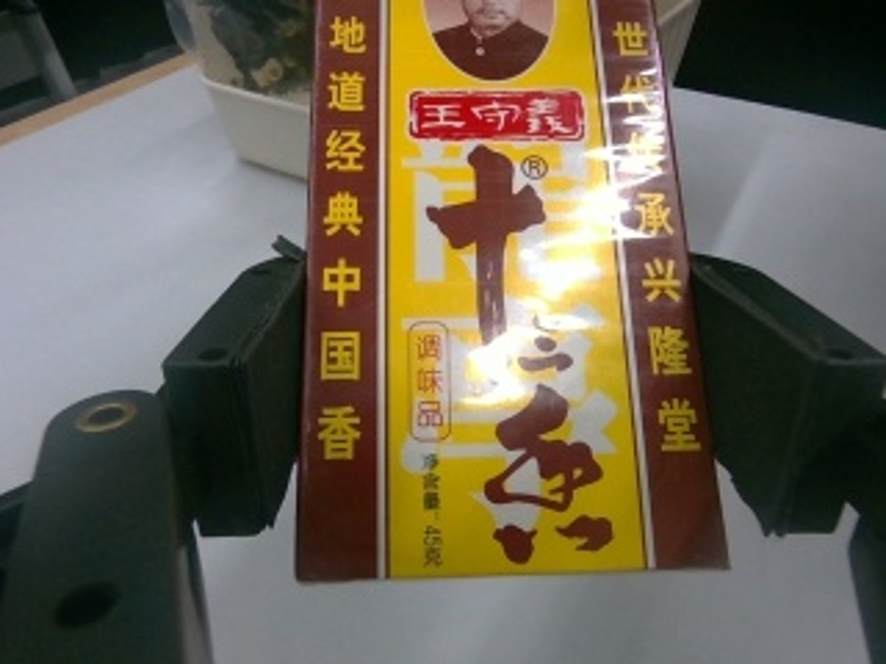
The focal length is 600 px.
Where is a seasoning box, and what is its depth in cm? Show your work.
Location: (508, 455)
Opposite edges: (308, 290), (688, 290)
Size in pixels = 688 - 308 = 380 px
Actual size ~ 5.2 cm
Distance from the camera = focal length * actual size / size in pixels = 600 * 5.2 / 380 = 8.2 cm
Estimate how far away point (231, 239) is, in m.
0.295
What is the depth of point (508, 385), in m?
0.078
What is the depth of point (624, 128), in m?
0.088
